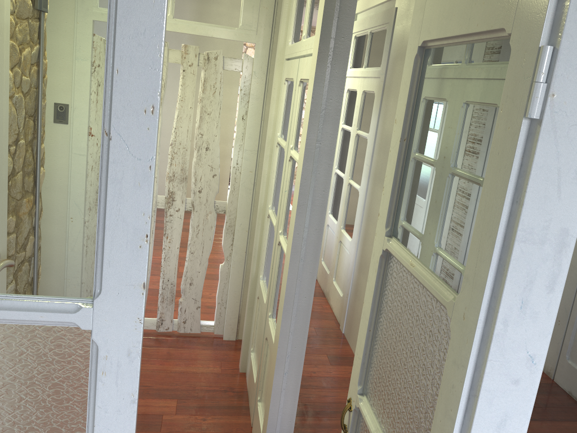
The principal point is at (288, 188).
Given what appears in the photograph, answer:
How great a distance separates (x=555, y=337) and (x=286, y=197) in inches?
106

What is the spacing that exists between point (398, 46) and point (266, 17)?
0.95 meters

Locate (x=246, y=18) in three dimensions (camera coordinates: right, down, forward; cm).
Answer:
(-28, -112, 330)

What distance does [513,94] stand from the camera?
29.7 inches

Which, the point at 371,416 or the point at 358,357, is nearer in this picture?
the point at 371,416

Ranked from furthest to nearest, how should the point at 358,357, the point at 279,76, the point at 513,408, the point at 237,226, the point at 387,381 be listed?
the point at 237,226 → the point at 279,76 → the point at 358,357 → the point at 387,381 → the point at 513,408

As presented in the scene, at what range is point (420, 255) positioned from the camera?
1.05 m

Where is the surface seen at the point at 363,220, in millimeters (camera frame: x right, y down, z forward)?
(585, 252, 3911)

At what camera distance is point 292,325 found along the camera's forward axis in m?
2.04

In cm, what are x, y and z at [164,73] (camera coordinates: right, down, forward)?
(-83, -77, 334)

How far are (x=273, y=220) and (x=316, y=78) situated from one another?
1.16 meters

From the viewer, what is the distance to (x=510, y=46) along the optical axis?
80cm

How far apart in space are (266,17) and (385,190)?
2.39 meters

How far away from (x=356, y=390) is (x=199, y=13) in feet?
20.2

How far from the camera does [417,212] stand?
1.08m

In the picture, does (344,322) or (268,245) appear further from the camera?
(344,322)

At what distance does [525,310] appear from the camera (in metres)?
0.77

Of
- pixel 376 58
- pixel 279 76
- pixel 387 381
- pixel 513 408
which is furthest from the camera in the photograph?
pixel 376 58

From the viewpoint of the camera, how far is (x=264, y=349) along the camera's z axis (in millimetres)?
2673

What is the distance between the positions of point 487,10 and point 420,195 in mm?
394

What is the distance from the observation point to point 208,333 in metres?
3.85

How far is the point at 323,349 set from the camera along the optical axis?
384cm

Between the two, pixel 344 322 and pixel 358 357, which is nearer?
pixel 358 357
